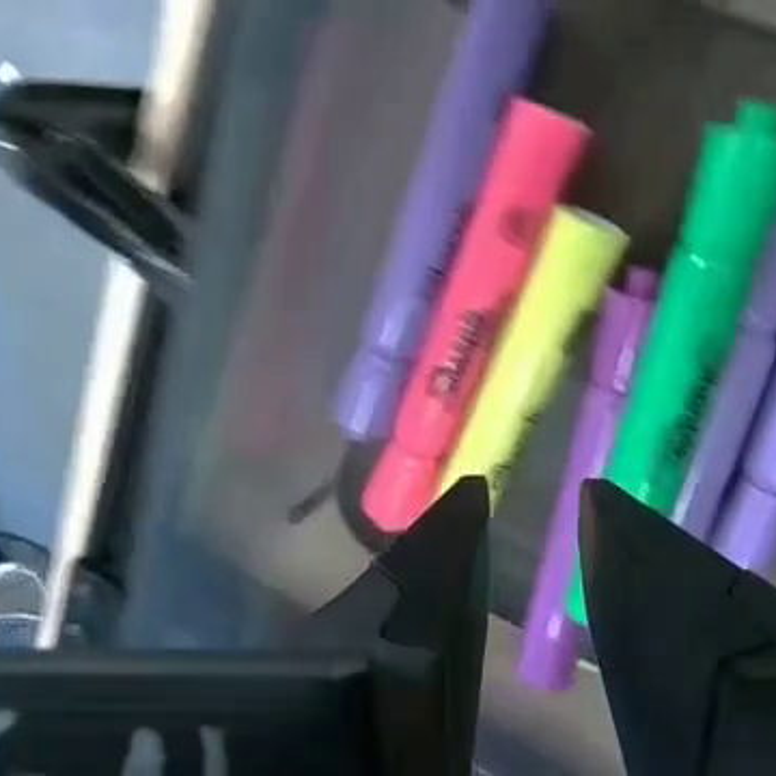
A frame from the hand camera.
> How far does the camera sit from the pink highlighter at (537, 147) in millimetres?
152
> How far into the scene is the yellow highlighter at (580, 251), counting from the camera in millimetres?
157
